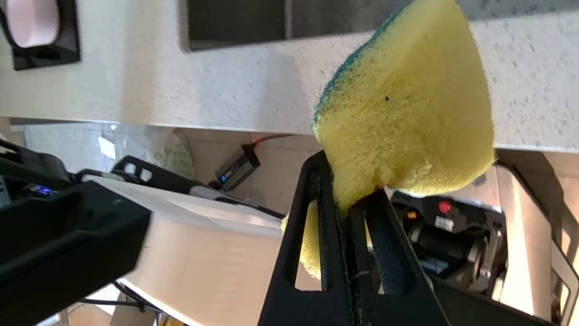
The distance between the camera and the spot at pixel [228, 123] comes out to 54.0 cm.
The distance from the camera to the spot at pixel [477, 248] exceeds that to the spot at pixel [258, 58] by 55.6 cm.
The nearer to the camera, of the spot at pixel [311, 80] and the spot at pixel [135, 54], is the spot at pixel [311, 80].
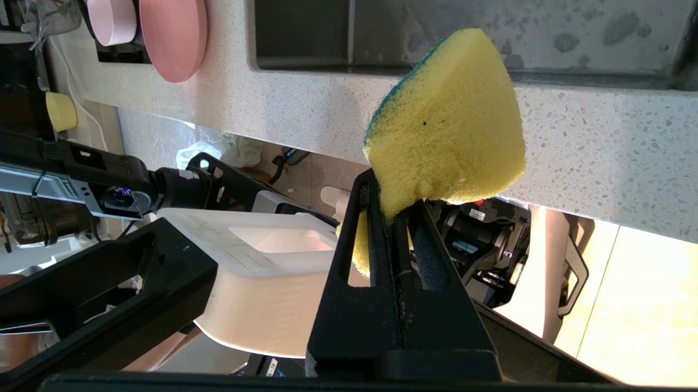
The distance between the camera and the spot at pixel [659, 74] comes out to 40.4 cm.
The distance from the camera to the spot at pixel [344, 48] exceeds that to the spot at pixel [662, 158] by 40.6 cm.
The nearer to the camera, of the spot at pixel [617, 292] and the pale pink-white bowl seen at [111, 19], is the pale pink-white bowl seen at [111, 19].
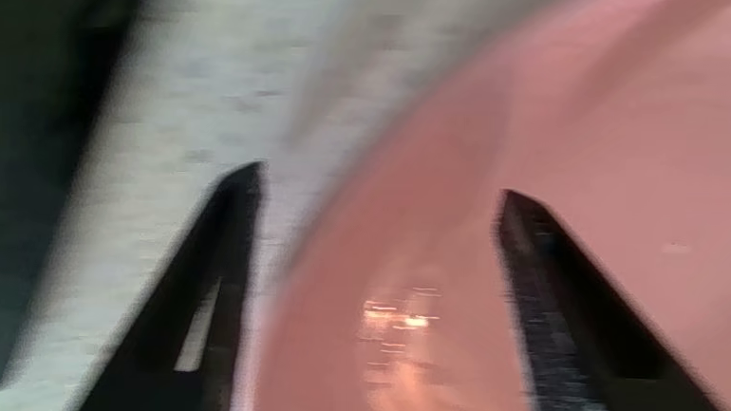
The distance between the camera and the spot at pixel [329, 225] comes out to 15.0 cm.
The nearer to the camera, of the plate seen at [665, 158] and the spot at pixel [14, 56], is the spot at pixel [14, 56].
